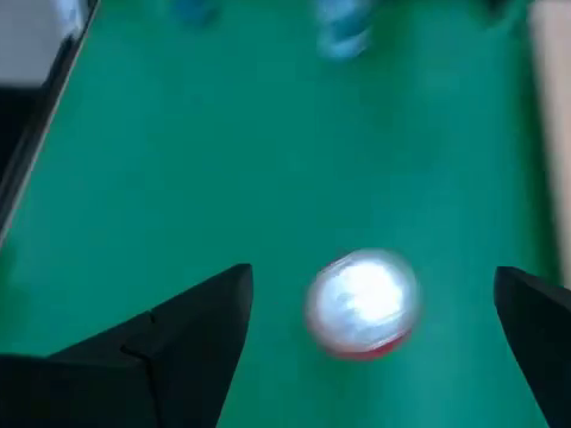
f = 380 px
Approach-axis distance from fingertips to the silver can at [363, 299], please. (Unit: centimetres)

7.1 cm in the pointing direction.

gripper cam: up or down to line up with the silver can at [363, 299]?

Needs to go down.

